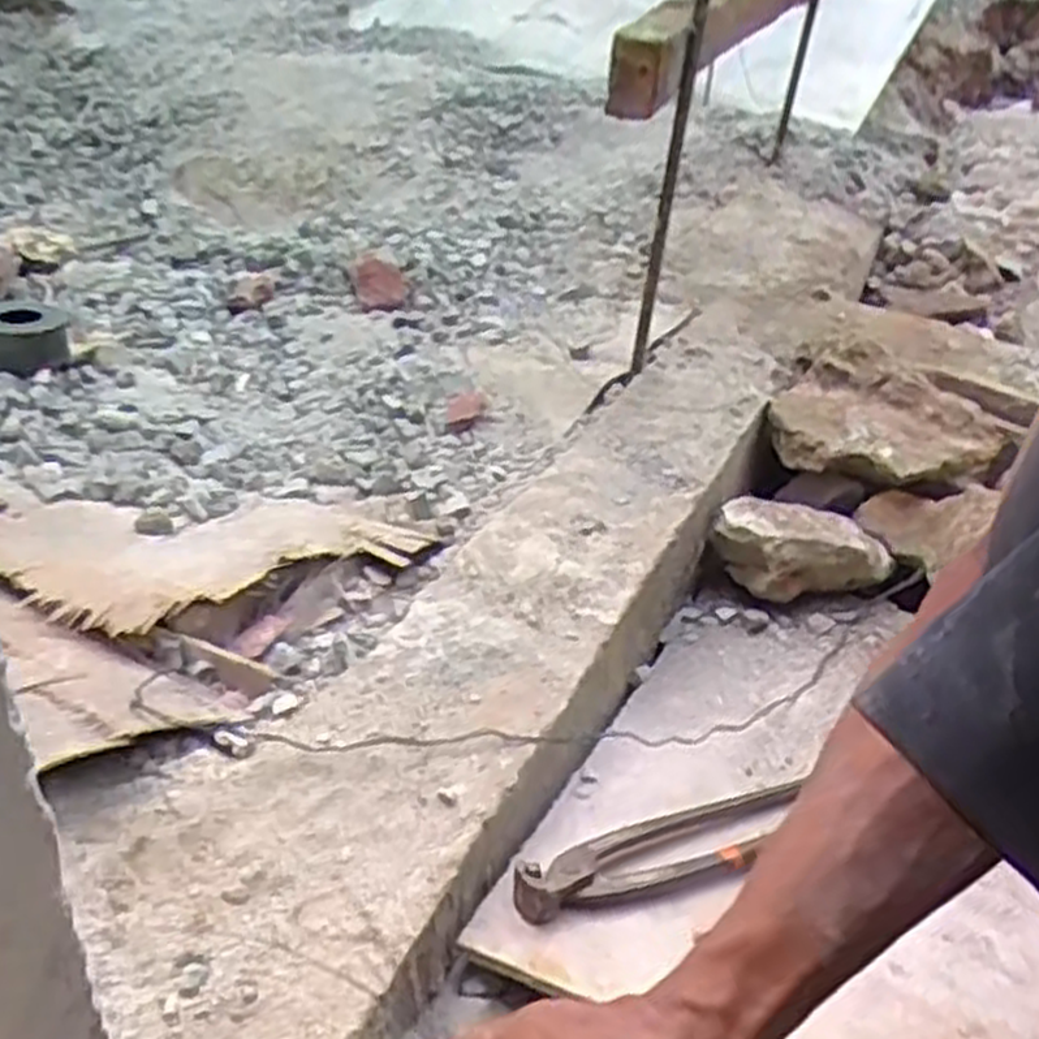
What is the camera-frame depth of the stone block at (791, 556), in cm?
94.6
